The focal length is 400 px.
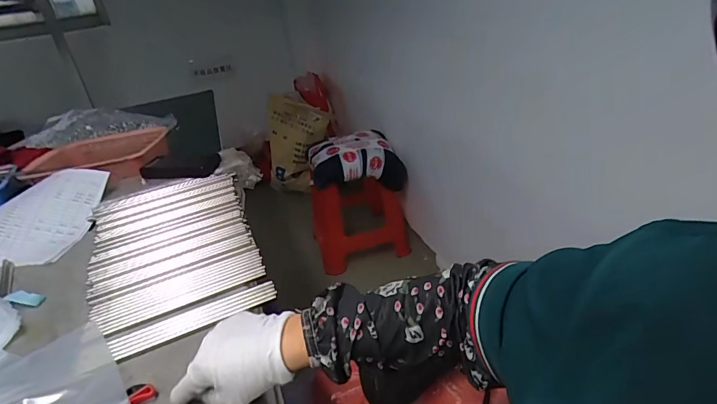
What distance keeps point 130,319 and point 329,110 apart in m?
1.673

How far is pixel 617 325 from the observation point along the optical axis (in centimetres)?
20.2

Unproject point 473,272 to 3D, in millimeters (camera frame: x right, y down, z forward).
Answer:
(101, 62, 356)

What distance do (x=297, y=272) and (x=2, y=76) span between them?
124.7cm

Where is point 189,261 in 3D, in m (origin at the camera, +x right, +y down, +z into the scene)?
(-0.251, 0.089, 0.602)

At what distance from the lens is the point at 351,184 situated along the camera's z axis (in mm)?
1539

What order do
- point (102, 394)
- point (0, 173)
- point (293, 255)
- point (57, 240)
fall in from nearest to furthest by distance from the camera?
point (102, 394)
point (57, 240)
point (0, 173)
point (293, 255)

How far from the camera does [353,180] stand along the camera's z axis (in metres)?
1.524

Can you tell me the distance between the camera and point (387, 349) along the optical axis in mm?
359

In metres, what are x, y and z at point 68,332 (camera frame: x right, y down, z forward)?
(-0.363, 0.163, 0.506)

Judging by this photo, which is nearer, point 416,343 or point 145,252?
point 416,343

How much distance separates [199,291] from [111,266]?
153 millimetres

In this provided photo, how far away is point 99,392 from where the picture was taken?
0.387 m

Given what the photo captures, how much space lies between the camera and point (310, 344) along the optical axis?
352 mm

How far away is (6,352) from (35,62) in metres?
1.319

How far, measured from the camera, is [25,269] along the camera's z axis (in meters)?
0.655

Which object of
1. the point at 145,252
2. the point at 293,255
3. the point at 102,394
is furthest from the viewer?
the point at 293,255

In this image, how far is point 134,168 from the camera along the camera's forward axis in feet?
2.735

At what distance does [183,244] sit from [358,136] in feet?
3.553

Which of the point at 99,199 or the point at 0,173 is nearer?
the point at 99,199

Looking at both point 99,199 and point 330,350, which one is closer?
point 330,350

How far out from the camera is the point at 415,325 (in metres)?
0.353

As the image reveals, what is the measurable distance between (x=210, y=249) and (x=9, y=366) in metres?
0.262
